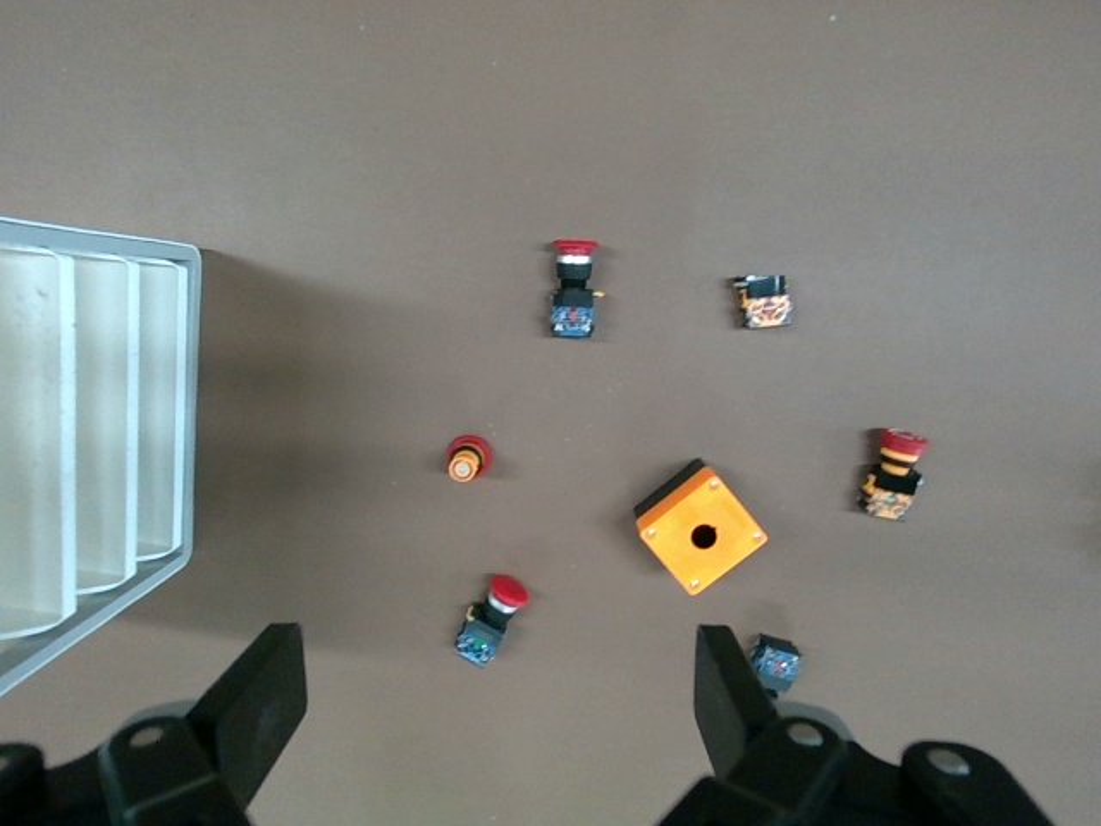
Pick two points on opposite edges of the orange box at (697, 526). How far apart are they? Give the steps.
Actual size ≈ 7.9 cm
Edge pixels: (659, 558), (735, 496)
Size in the image = √((735 − 659)² + (558 − 496)²) = 98 px
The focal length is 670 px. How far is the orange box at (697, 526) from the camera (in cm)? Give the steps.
Depth = focal length × actual size ÷ size in the image = 670 × 7.9 ÷ 98 = 54.0 cm
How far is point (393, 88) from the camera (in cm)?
53.6
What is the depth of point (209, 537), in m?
0.607
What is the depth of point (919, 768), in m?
0.097
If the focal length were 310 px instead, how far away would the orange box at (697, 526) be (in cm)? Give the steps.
Depth = focal length × actual size ÷ size in the image = 310 × 7.9 ÷ 98 = 25.0 cm
